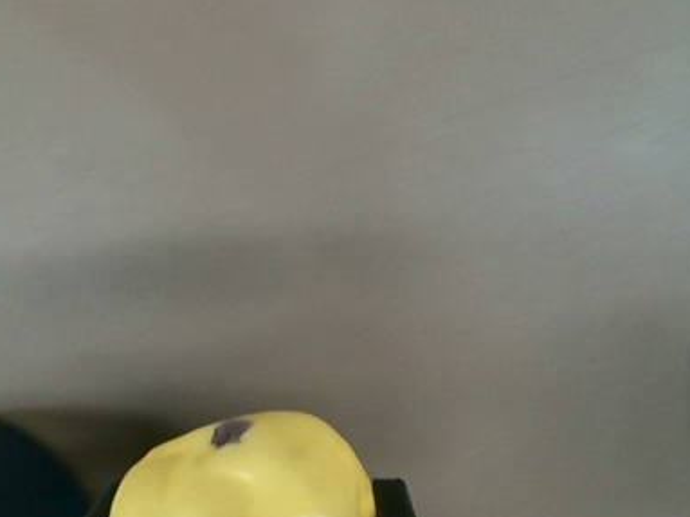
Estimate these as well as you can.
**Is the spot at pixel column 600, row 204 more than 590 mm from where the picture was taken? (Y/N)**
N

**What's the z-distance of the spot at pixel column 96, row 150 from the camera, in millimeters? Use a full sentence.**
The spot at pixel column 96, row 150 sits 333 mm from the camera.

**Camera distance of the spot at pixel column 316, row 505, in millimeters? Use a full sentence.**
The spot at pixel column 316, row 505 is at a depth of 127 mm.

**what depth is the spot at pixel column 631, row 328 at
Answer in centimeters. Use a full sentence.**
The spot at pixel column 631, row 328 lies at roughly 31.6 cm from the camera.

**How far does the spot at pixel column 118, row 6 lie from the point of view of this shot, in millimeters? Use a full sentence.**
The range from the camera to the spot at pixel column 118, row 6 is 328 mm.

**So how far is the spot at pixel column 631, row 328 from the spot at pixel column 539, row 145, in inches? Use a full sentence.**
In the real scene, the spot at pixel column 631, row 328 and the spot at pixel column 539, row 145 are separated by 3.6 in, point to point.

